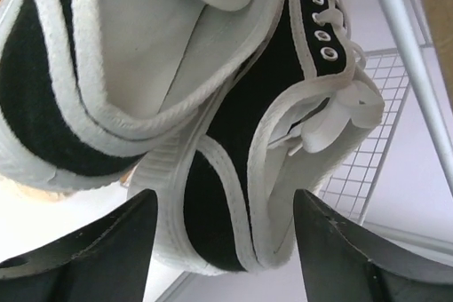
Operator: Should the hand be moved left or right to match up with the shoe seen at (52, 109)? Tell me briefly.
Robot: Relative to the gripper, the shoe seen at (52, 109) is on the left.
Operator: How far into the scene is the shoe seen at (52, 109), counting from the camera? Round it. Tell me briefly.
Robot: Seen from the camera, the shoe seen at (52, 109) lies at a depth of 0.10 metres.
